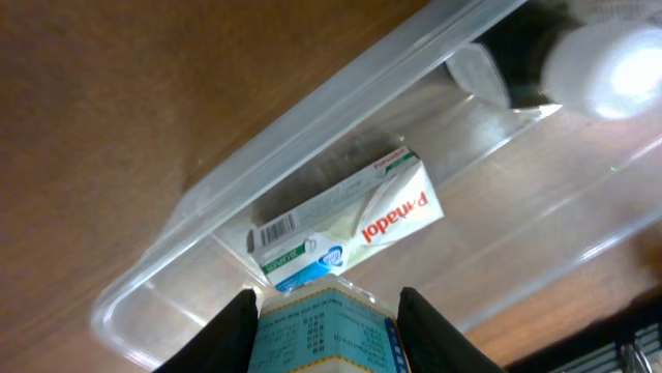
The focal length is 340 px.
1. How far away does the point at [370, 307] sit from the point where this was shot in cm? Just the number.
9
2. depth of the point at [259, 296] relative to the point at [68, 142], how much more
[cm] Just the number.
7
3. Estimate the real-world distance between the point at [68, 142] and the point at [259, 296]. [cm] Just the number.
17
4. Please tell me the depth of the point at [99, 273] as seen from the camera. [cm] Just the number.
25
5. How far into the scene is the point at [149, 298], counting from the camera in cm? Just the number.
26
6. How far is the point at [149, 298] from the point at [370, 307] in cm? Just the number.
24
